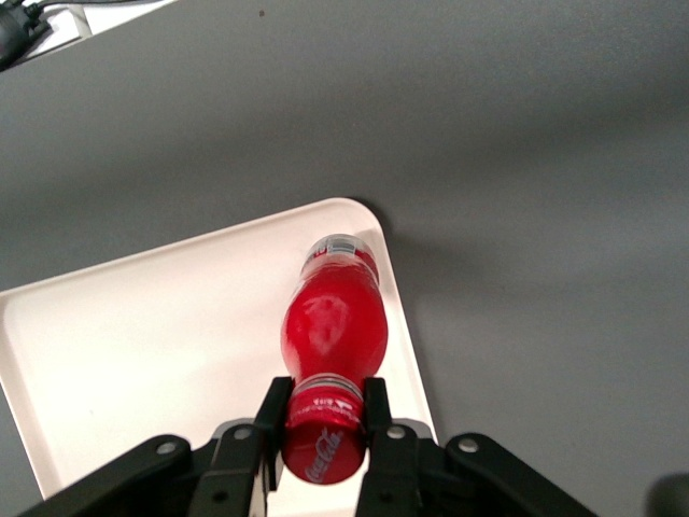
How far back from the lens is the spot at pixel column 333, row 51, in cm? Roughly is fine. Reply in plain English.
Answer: The picture puts the spot at pixel column 333, row 51 at a depth of 31 cm.
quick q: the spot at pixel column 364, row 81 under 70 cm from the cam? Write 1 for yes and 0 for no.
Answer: 1
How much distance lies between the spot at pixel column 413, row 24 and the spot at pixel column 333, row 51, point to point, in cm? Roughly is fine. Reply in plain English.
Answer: The straight-line distance between the spot at pixel column 413, row 24 and the spot at pixel column 333, row 51 is 6 cm.
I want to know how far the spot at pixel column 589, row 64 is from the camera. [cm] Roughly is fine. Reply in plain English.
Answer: The picture puts the spot at pixel column 589, row 64 at a depth of 29 cm.
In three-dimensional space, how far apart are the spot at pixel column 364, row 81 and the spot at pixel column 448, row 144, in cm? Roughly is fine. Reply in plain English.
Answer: Straight-line distance, the spot at pixel column 364, row 81 to the spot at pixel column 448, row 144: 8 cm.
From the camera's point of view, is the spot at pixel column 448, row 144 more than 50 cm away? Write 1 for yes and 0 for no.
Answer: 0
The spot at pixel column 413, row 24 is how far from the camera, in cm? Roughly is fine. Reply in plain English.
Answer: Looking through the camera, the spot at pixel column 413, row 24 is about 30 cm away.
